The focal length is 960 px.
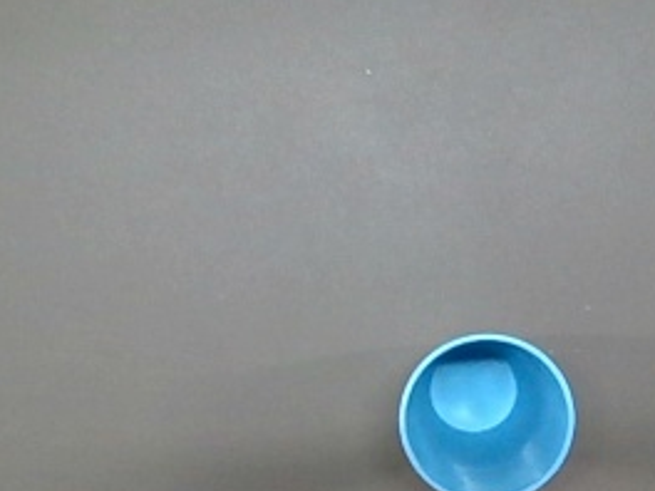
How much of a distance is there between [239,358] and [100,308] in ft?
0.27

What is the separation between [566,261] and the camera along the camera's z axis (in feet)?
1.70

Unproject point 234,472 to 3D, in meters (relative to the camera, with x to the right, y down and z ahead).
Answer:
(-0.052, 0.128, 0.534)

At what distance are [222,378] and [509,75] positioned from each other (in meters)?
0.23

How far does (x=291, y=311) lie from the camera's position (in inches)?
20.93

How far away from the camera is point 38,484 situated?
1.784 feet

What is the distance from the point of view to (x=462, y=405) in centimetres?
52.2

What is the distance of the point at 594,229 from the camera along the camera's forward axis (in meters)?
0.52

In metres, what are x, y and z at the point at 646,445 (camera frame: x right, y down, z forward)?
(0.177, 0.110, 0.515)

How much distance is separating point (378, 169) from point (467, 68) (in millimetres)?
72

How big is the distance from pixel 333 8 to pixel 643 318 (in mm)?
236

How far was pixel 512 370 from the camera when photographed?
51.7 centimetres

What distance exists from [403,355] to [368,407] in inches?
1.38

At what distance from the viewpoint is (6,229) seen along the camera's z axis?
0.55 m

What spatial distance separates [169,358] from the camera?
1.762ft

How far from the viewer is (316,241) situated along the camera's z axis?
53.0 cm

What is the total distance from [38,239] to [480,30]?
266 millimetres

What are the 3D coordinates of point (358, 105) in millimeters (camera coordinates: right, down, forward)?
(17, -74, 528)
